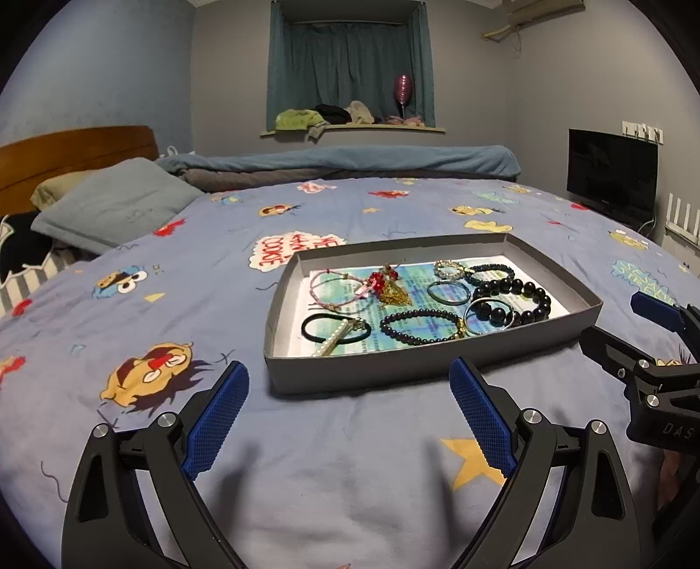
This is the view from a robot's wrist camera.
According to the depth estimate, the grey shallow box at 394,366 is 163 millimetres from the camera.
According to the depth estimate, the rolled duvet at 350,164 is 1098 millimetres from the camera.
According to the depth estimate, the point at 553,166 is 1415 millimetres from the camera.
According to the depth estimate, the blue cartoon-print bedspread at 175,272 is 353 millimetres from the camera.
